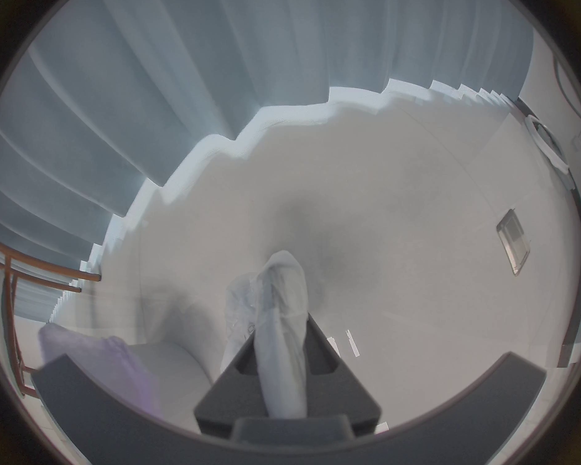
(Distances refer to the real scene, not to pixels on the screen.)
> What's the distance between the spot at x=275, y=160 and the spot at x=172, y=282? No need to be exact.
34 centimeters
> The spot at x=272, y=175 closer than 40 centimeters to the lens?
Yep
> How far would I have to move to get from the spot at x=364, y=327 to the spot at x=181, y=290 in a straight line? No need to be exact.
33 centimeters
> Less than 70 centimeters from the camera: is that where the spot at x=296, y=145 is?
Yep
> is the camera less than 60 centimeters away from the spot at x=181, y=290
Yep
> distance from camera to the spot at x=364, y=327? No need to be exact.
20 centimeters
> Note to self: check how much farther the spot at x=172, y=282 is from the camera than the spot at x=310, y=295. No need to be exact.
5 centimeters
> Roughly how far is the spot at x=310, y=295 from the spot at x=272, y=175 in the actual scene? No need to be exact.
23 centimeters
